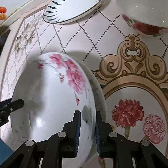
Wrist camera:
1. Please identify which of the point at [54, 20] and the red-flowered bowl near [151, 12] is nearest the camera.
The red-flowered bowl near [151, 12]
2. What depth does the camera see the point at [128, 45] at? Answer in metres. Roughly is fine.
About 0.16 m
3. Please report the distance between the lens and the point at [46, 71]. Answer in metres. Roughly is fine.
About 0.18 m
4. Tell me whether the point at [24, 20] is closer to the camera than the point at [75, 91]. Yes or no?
No
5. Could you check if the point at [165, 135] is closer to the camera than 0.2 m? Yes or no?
Yes
